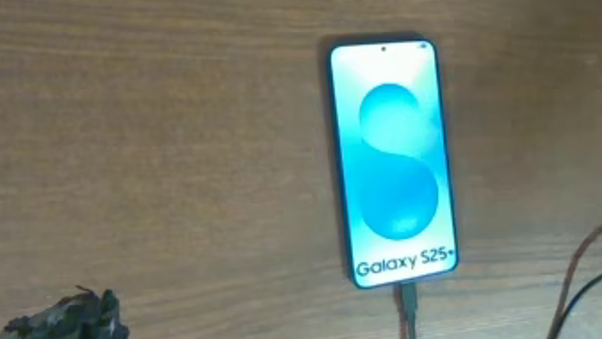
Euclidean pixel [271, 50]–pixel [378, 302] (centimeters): 18
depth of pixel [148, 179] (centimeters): 36
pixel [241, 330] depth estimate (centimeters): 37
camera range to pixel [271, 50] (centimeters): 37
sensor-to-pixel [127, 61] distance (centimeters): 35
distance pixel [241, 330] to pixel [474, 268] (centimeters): 16
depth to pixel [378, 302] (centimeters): 39
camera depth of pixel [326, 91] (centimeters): 38
